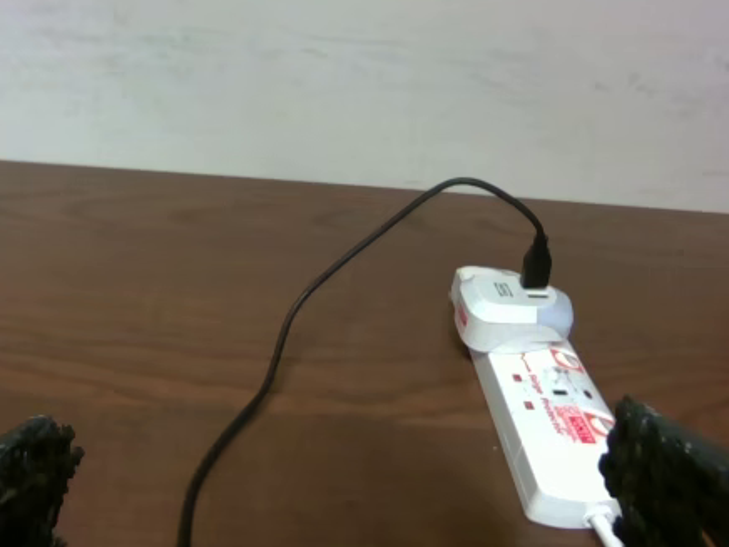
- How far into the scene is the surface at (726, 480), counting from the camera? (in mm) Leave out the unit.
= 73
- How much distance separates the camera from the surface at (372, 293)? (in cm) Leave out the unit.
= 43.2
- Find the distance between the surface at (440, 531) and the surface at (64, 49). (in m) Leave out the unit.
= 0.553
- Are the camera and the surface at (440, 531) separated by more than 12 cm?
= Yes
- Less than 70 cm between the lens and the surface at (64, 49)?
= Yes
